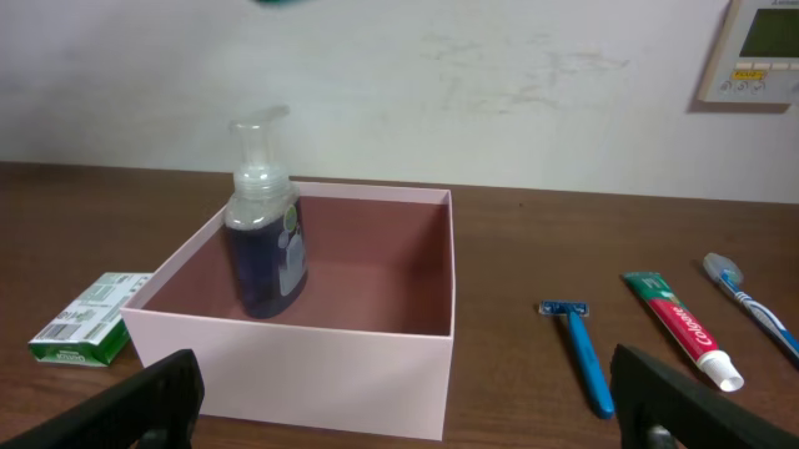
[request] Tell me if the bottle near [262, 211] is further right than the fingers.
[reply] No
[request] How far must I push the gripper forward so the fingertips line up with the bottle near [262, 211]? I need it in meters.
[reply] The bottle near [262, 211]: 0.216 m.
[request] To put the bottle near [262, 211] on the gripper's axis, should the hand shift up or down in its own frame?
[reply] It's down.
